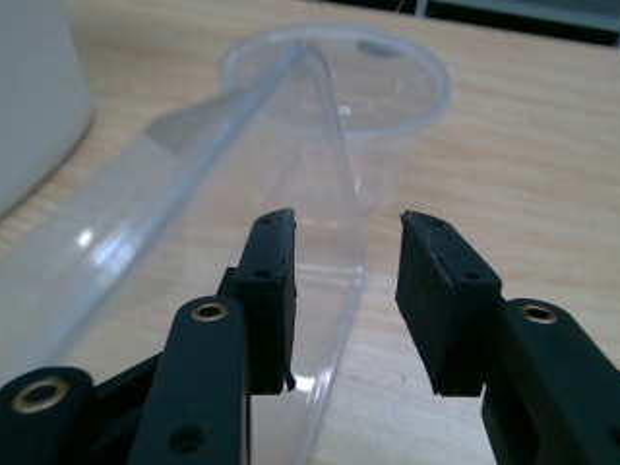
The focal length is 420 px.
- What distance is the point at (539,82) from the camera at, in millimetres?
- 360 millimetres or so.
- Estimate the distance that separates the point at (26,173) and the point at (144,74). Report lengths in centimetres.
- It comes to 14.7 centimetres.
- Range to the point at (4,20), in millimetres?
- I'd estimate 199 millimetres.
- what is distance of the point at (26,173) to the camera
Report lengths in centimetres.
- Maybe 23.3 centimetres.
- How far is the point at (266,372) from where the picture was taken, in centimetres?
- Roughly 8.1 centimetres.
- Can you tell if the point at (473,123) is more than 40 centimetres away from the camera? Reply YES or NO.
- NO
